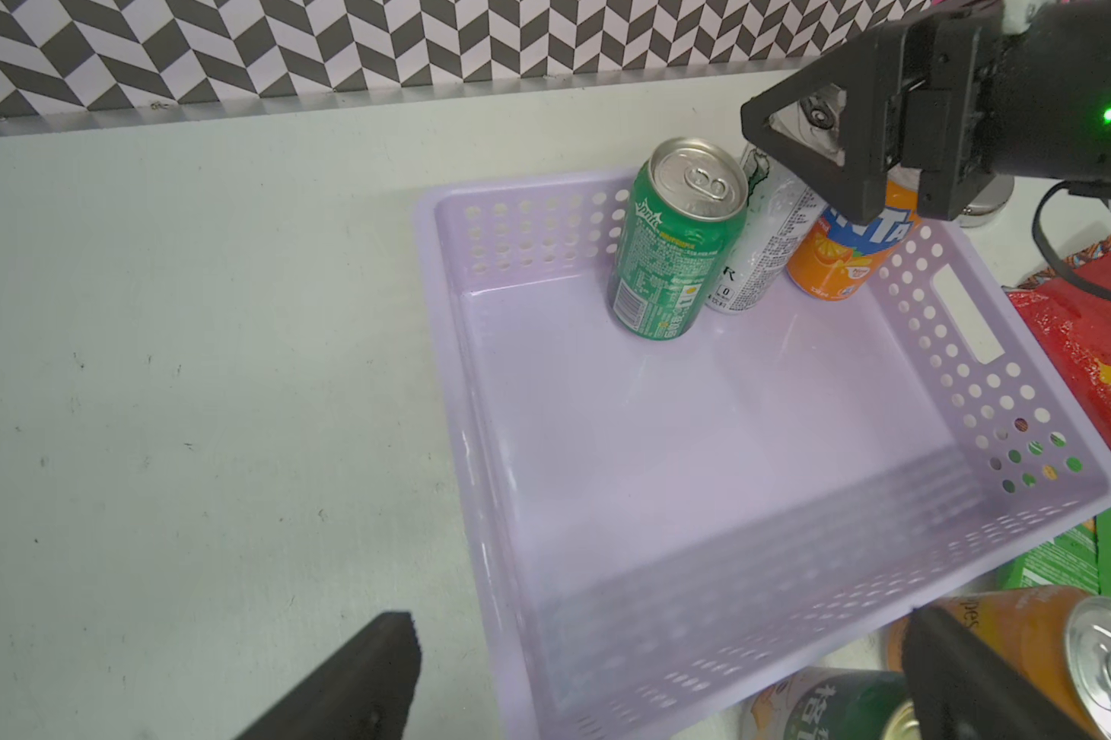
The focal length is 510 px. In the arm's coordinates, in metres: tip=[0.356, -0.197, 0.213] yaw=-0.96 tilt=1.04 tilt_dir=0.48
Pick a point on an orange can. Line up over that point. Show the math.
Orange can: at (850, 247)
Spot straight below the gripper: (551, 652)
Gap right in the picture ≈ 0.177 m
Gap up in the picture ≈ 0.220 m
Picture right, in the arm's axes = (cos(yaw), sin(yaw)) = (cos(-0.96), sin(-0.96)) = (0.574, -0.819)
Picture up, in the arm's axes = (-sin(yaw), cos(yaw)) = (0.819, 0.574)
Move = gap right × picture right + gap up × picture up = 0.177 × (0.574, -0.819) + 0.220 × (0.819, 0.574) = (0.282, -0.019) m
Goal = tip + move = (0.356, -0.197) + (0.282, -0.019) = (0.638, -0.216) m
Distance to move = √(0.282² + (-0.019)²) = 0.283 m
Already lined up (within 0.02 m)? 0.283 ≥ 0.02, so no
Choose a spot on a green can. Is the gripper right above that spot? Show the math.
Green can: at (677, 239)
Spot straight below the gripper: (551, 652)
Gap right in the picture ≈ 0.044 m
Gap up in the picture ≈ 0.171 m
Picture right, in the arm's axes = (cos(yaw), sin(yaw)) = (cos(-0.96), sin(-0.96)) = (0.574, -0.819)
Picture up, in the arm's axes = (-sin(yaw), cos(yaw)) = (0.819, 0.574)
Move = gap right × picture right + gap up × picture up = 0.044 × (0.574, -0.819) + 0.171 × (0.819, 0.574) = (0.165, 0.062) m
Goal = tip + move = (0.356, -0.197) + (0.165, 0.062) = (0.521, -0.135) m
Distance to move = √(0.165² + 0.062²) = 0.176 m
Lined up (within 0.02 m)? 0.176 ≥ 0.02, so no
